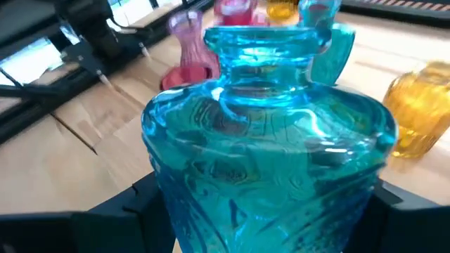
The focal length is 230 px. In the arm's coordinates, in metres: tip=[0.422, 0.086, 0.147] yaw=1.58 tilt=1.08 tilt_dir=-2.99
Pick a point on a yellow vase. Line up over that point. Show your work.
Yellow vase: pixel (416, 101)
Going straight down, the gripper lands at: (251, 165)
Error right in the image ≈ 0.142 m
Error up in the image ≈ 0.093 m
Image right, in the arm's axes = (cos(yaw), sin(yaw)) = (cos(1.58), sin(1.58)) = (-0.009, 1.000)
Image up, in the arm's axes = (-sin(yaw), cos(yaw)) = (-1.000, -0.009)
Move = error right · image right + error up · image up = 0.142 · (-0.009, 1.000) + 0.093 · (-1.000, -0.009) = (-0.094, 0.141) m
Target = tip + move = (0.422, 0.086) + (-0.094, 0.141) = (0.328, 0.227) m
Distance to move = √((-0.094)² + 0.141²) = 0.169 m
Lined up already (within 0.02 m)? 0.169 ≥ 0.02, so no
